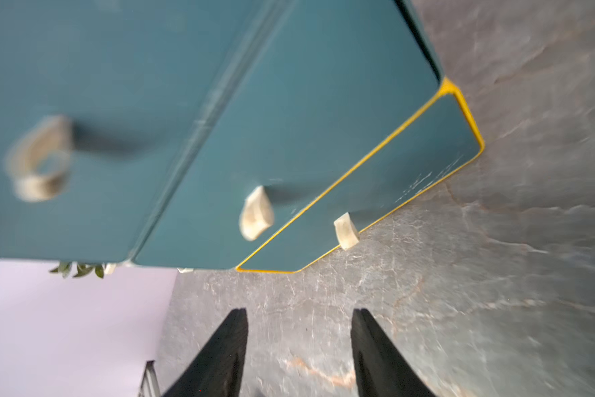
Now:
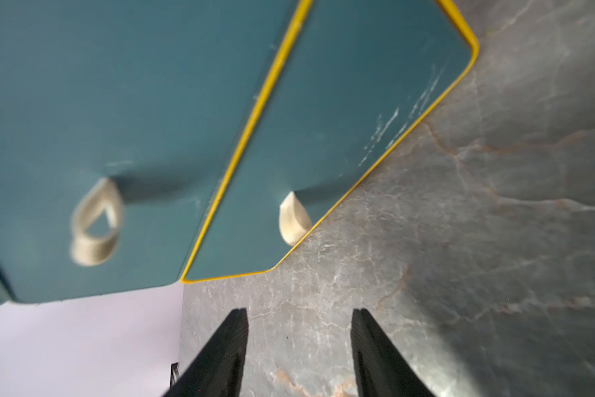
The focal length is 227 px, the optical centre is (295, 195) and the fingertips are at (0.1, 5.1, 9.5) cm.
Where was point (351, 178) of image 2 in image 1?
[387, 209]
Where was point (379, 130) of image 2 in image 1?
[416, 182]
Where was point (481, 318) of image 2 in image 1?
[471, 312]
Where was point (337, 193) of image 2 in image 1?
[372, 218]
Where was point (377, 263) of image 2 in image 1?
[398, 273]
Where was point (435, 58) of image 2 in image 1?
[459, 149]
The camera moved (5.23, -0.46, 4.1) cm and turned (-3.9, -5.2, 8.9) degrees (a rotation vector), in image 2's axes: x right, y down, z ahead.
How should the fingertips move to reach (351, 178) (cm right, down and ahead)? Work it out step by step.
Match in image 1: (387, 209)
Lens distortion: small
With the camera's turn undone = (387, 209) rotated by (3.9, 5.2, -8.9) degrees = (412, 177)
Disparity in x = 412 − 351 = 61 px
Pixels from centre = 412 − 295 = 117 px
Depth = (focal length × move right − pixels from centre × move ahead) ÷ disparity = (227 × 5.23 − 117 × 4.1) ÷ 61 = (1187.21 − 479.7) ÷ 61 = 707.51 ÷ 61 = 11.6 cm
Right of the camera = (x − centre x) × depth ÷ focal length = (351 − 295) × 11.6 ÷ 227 = 2.9 cm
Down from the camera = (y − centre y) × depth ÷ focal length = (178 − 195) × 11.6 ÷ 227 = -0.9 cm
Offset = (right, down, depth) − fingertips = (2.9, -0.9, 11.6) − (0.1, 5.1, 9.5) = (2.8, -6.0, 2.1) cm
Between the fingers? no
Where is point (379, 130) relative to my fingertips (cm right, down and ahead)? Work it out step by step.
Match in image 1: (416, 182)
Lens distortion: small
With the camera's turn undone = (416, 182) rotated by (3.9, 5.2, -8.9) degrees = (440, 144)
Disparity in x = 440 − 379 = 61 px
Pixels from centre = 440 − 295 = 145 px
Depth = (focal length × move right − pixels from centre × move ahead) ÷ disparity = (227 × 5.23 − 145 × 4.1) ÷ 61 = (1187.21 − 594.5) ÷ 61 = 592.71 ÷ 61 = 9.7 cm
Right of the camera ≈ 3.6 cm
Down from the camera ≈ -2.6 cm
Offset = (right, down, depth) − fingertips = (3.6, -2.6, 9.7) − (0.1, 5.1, 9.5) = (3.5, -7.7, 0.2) cm
Between the fingers? no
